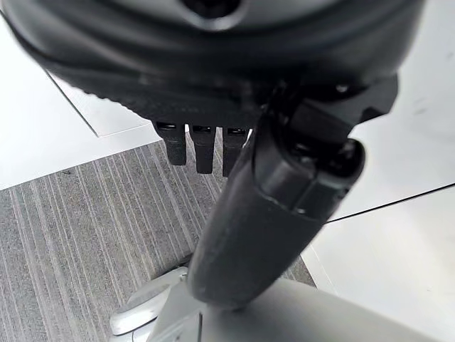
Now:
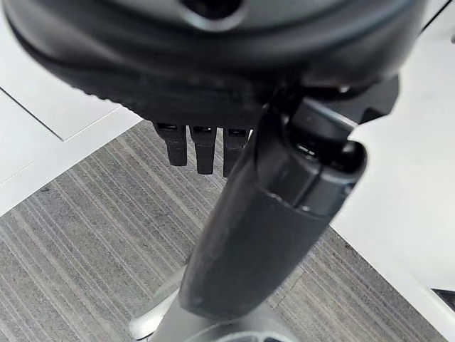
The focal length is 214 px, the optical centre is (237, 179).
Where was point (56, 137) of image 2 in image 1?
[93, 133]
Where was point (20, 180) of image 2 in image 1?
[48, 159]
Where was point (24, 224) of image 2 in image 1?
[37, 198]
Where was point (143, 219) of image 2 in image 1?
[144, 230]
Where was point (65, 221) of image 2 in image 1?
[73, 208]
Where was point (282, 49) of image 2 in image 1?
on the gripper
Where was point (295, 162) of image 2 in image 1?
on the gripper
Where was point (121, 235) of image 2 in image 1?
[119, 239]
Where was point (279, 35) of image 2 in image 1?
on the gripper
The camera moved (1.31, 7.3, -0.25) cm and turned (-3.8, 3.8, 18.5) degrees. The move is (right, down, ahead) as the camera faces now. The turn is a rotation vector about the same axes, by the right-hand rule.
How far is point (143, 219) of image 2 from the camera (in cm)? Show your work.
Same point in image 1: (144, 230)
Lens distortion: small
Corrected for the turn = (144, 230) rotated by (3.8, -3.8, -18.5) degrees = (148, 246)
Shift in y = 246 - 219 = 27 px
Pixels from centre = 246 - 179 = 67 px
Depth = (focal length × move down - pixels from centre × move ahead) / shift = (214 × 7.3 - 67 × (-0.25)) / 27 = (1562.2 - (-16.75)) / 27 = 1578.95 / 27 = 58.5 cm
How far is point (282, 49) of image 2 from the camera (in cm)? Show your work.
Same point in image 1: it moves with the camera, so can't triangulate
Estimated depth ≈ 4.3 cm
